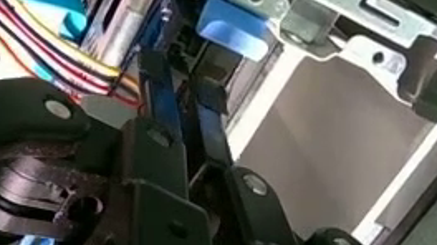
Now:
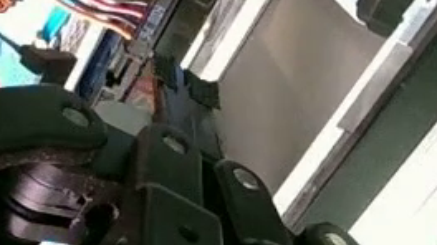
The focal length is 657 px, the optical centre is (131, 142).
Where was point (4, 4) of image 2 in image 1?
out of view
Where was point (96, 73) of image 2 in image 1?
hidden
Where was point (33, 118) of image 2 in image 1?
on the gripper
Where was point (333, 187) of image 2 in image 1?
out of view
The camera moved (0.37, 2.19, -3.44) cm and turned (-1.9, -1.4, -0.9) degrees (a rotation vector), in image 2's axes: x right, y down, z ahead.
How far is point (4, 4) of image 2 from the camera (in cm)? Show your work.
Same point in image 1: out of view, so can't triangulate
Depth ~ 29.7 cm
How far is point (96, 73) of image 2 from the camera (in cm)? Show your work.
Same point in image 1: hidden, so can't triangulate
Depth ~ 21.8 cm
